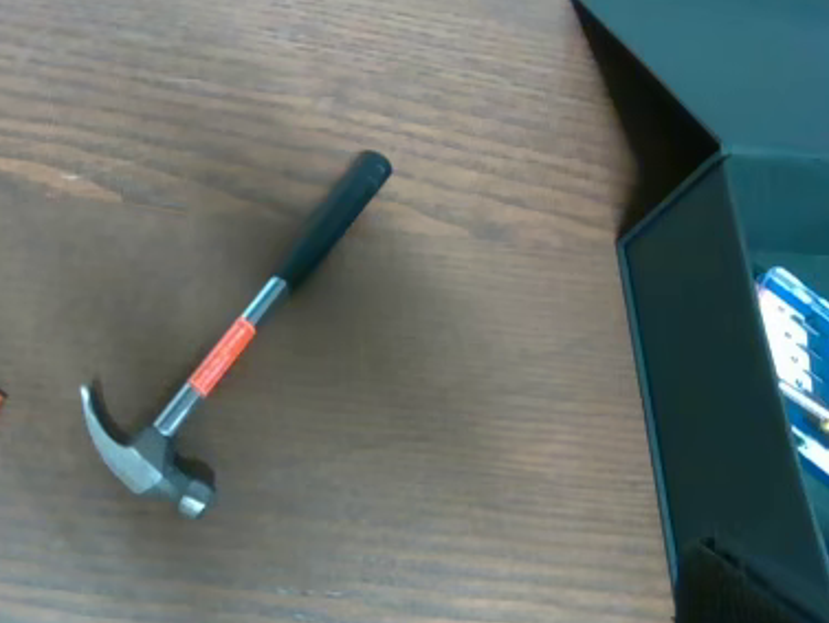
**Question:** fingertips—the hammer handle at x=368, y=172 distance? Reply in plain English.
**Answer:** Distance is 25.9 cm.

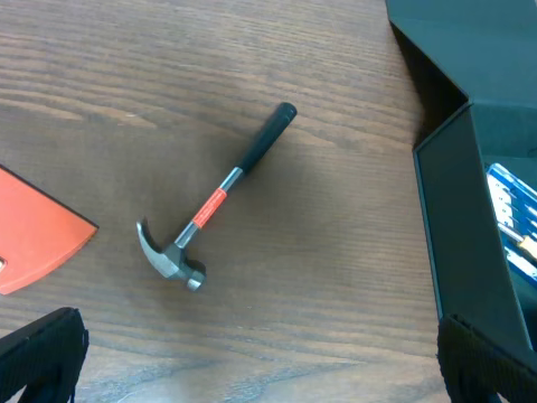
**Question:** fingertips—the orange scraper distance? Reply in plain English.
**Answer:** Distance is 23.9 cm.

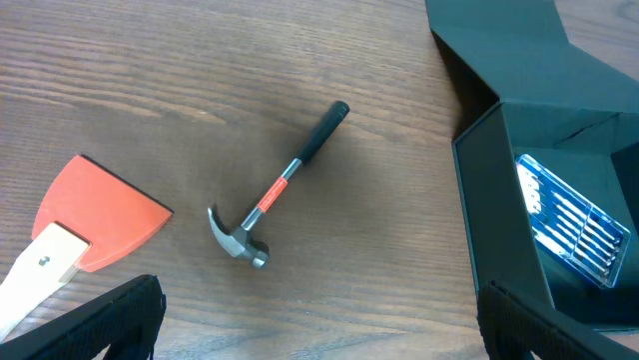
**Question:** fingertips—the orange scraper distance? Reply in plain English.
**Answer:** Distance is 24.1 cm.

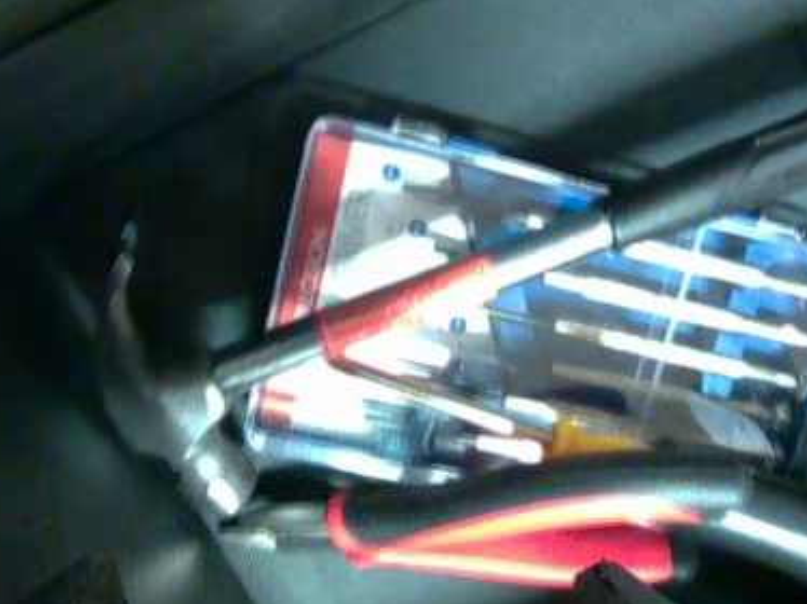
**Question:** fingertips—the hammer distance? Reply in plain English.
**Answer:** Distance is 6.8 cm.

